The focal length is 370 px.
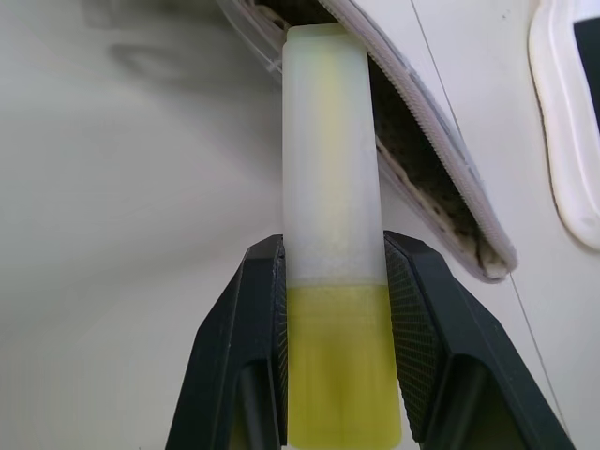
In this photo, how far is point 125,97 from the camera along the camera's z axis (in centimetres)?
15.1

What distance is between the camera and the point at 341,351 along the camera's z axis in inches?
3.14

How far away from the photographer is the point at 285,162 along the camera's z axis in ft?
0.317

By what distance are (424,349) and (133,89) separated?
14.9 centimetres

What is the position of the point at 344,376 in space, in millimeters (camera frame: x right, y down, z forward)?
(11, 33, 79)

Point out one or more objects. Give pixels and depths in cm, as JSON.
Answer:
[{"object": "highlighter", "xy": [335, 235], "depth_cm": 8.6}]

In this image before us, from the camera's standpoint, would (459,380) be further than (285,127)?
No

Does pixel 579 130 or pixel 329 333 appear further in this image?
pixel 579 130

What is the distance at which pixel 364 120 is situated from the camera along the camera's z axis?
9.5 centimetres

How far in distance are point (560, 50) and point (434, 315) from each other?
0.346 m

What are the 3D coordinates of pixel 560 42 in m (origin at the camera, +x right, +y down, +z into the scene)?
(0.220, -0.151, 0.303)

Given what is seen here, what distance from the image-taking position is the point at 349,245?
8.6 centimetres

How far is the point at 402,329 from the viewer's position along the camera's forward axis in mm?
75

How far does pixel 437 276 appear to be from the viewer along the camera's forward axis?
71mm

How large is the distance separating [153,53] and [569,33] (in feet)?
1.085

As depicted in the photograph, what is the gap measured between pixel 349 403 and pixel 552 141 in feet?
0.998

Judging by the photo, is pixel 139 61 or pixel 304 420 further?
pixel 139 61

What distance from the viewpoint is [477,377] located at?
57 mm
